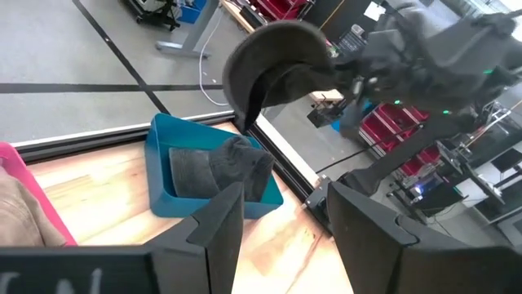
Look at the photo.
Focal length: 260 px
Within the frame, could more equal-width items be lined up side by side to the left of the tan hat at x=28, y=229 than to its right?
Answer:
no
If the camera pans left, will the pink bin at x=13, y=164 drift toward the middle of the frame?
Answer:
yes
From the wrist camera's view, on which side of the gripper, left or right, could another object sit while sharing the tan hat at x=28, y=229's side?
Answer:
left
